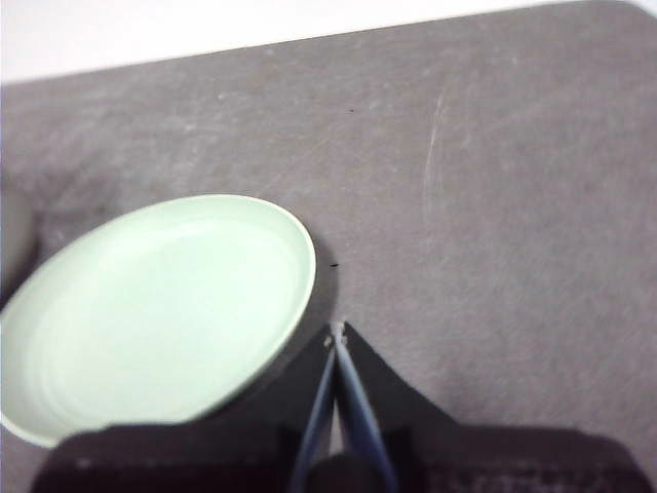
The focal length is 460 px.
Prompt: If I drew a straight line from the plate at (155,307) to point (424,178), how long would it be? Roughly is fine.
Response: It comes to 22 centimetres.

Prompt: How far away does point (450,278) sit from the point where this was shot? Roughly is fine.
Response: It's 29 centimetres away.

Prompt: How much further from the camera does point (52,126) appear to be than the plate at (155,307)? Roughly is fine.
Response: 30 centimetres, approximately.

